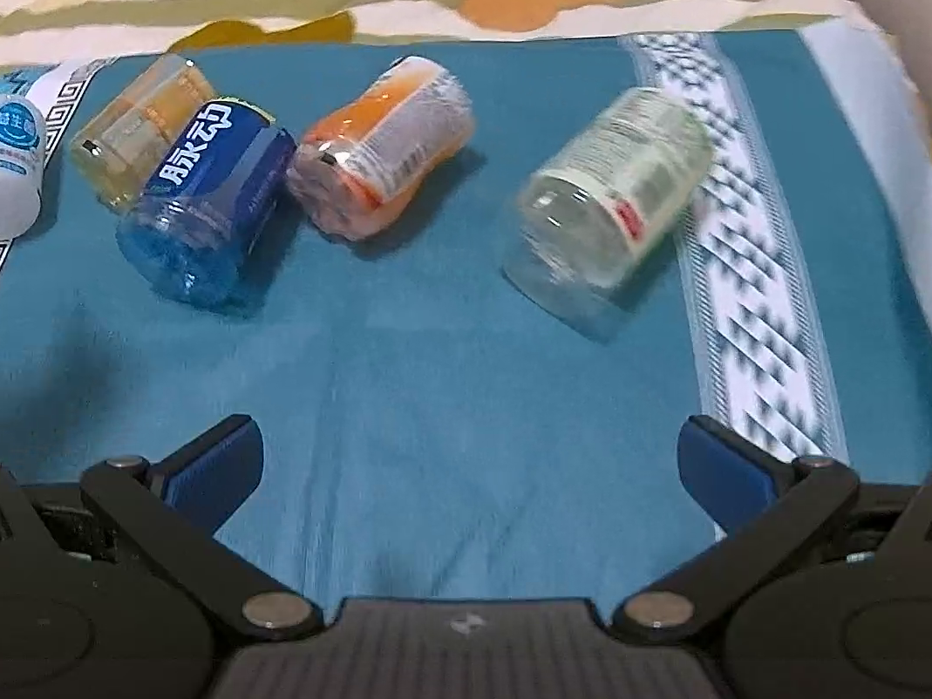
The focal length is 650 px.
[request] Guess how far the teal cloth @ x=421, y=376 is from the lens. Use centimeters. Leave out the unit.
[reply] 29
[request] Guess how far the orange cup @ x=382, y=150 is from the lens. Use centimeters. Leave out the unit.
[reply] 29
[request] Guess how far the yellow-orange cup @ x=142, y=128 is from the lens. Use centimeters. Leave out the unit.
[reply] 31
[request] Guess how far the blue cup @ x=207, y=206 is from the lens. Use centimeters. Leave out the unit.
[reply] 28
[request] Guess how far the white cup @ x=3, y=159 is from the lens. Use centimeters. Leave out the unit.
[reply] 31
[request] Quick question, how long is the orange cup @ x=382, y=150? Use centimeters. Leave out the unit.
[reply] 10
